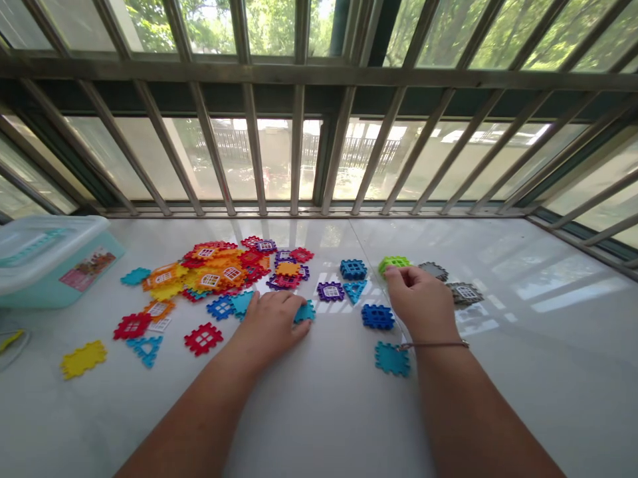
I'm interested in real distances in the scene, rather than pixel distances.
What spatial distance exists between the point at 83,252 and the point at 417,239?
3.257ft

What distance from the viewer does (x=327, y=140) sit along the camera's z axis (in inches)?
21.32

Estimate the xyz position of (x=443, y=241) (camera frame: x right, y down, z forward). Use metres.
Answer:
(0.486, 0.015, 0.886)

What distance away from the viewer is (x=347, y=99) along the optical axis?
42.8cm

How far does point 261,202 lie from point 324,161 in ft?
0.766

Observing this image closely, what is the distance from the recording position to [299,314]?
38.3 centimetres

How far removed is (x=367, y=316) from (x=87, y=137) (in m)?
2.166

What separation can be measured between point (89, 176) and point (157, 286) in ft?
1.809

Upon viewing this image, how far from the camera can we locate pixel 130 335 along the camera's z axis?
0.313m

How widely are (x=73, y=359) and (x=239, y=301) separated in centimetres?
27.3

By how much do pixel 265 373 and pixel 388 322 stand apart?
0.239 metres

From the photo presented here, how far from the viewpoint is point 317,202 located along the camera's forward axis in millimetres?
692

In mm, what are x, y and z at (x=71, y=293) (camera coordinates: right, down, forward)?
(-486, 142, 344)

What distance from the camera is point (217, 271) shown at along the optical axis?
16.15 inches

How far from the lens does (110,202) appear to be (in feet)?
2.044

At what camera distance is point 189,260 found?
437mm

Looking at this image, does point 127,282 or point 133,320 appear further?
point 127,282

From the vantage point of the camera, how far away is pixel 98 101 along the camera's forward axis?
0.352m

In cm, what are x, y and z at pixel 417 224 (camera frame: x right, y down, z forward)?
(33.9, -6.5, 77.0)
